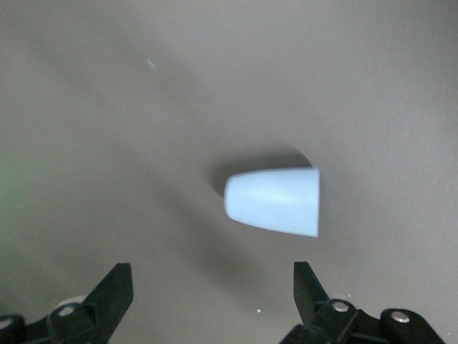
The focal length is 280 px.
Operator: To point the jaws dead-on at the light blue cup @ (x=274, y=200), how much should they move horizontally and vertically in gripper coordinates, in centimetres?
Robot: 5.7 cm right, 2.3 cm up.
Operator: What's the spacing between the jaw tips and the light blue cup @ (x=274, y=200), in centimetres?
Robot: About 15.0 cm.
